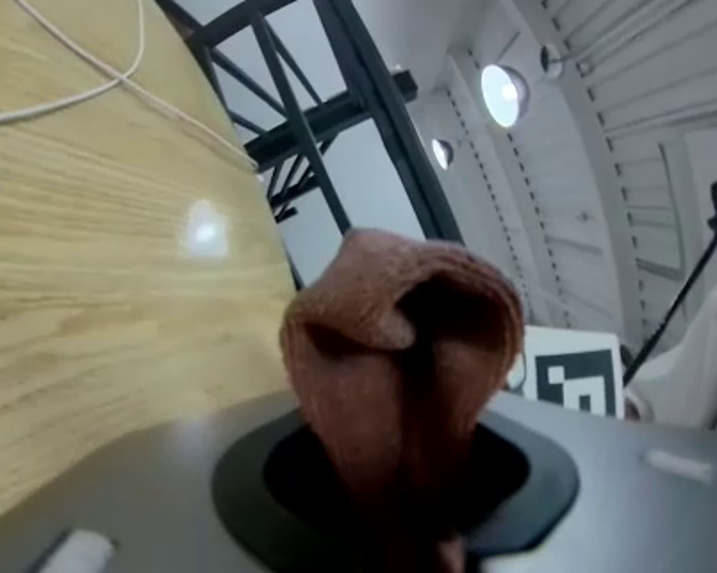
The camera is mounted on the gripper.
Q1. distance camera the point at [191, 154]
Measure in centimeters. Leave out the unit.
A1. 21.2

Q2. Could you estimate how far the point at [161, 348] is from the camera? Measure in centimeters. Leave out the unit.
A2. 13.7

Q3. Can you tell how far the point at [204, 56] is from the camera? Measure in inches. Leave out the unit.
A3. 20.0

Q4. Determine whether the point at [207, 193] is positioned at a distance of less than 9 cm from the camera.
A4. No.

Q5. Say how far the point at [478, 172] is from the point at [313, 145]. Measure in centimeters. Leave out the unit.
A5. 398.2

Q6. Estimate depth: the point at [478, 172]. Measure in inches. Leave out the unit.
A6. 145.8

